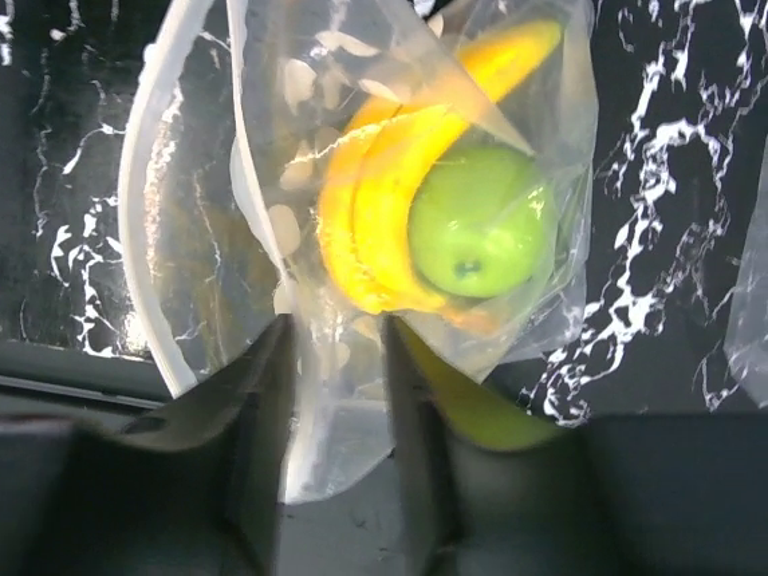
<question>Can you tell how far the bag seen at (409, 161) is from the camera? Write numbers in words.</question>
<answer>twenty-five centimetres</answer>
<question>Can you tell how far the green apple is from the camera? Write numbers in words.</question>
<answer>twenty-five centimetres</answer>
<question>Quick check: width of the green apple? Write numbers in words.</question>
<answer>seven centimetres</answer>
